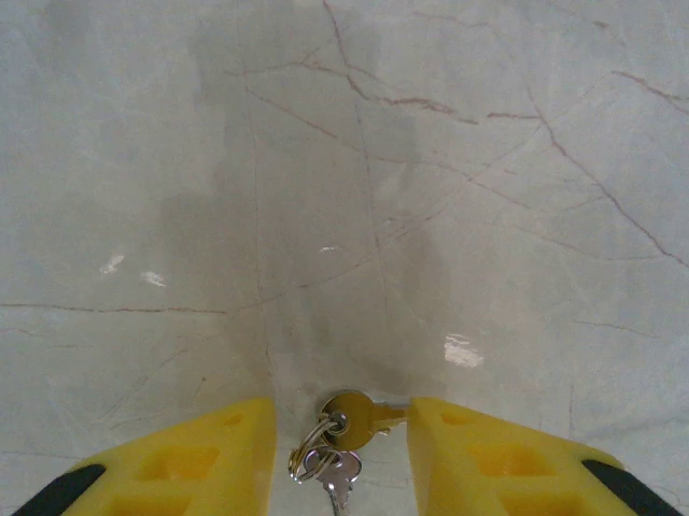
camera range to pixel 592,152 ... 0.08 m
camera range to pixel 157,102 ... 0.07 m
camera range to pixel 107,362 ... 0.09 m
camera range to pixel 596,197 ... 0.08 m
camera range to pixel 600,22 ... 0.07 m
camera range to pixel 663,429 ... 0.11 m
